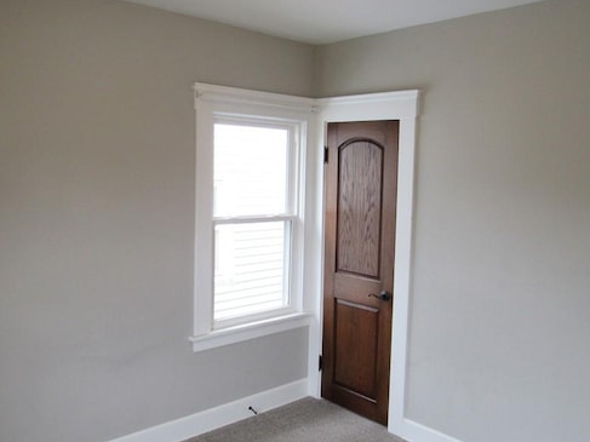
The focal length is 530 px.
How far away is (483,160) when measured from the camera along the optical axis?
2920mm

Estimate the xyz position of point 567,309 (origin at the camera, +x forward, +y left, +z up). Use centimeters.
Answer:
(264, -134, -43)

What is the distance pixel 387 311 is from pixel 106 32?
2.31 m

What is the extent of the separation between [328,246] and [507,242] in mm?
1256

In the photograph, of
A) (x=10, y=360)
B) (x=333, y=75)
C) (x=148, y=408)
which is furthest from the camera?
(x=333, y=75)

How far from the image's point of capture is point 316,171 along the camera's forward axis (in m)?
3.75

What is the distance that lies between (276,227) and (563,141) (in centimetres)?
187

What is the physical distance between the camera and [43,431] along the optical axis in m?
2.70

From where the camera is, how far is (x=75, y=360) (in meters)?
2.78

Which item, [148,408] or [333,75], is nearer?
[148,408]

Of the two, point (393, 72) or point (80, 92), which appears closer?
point (80, 92)

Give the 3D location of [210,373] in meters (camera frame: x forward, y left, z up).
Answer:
(3.36, 0.53, -0.95)

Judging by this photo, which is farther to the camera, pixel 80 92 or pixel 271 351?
pixel 271 351

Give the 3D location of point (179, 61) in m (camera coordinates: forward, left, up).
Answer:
(3.04, 0.66, 0.91)

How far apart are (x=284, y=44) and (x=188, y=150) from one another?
105 cm

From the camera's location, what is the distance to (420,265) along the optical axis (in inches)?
127

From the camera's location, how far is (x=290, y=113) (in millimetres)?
3578

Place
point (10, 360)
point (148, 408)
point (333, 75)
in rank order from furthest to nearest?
point (333, 75) → point (148, 408) → point (10, 360)

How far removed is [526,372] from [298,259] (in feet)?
5.34

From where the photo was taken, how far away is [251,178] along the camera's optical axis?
11.5ft

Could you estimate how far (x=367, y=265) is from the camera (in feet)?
11.5

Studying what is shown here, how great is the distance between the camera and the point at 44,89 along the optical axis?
257cm

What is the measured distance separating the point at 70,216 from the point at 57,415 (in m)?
1.03
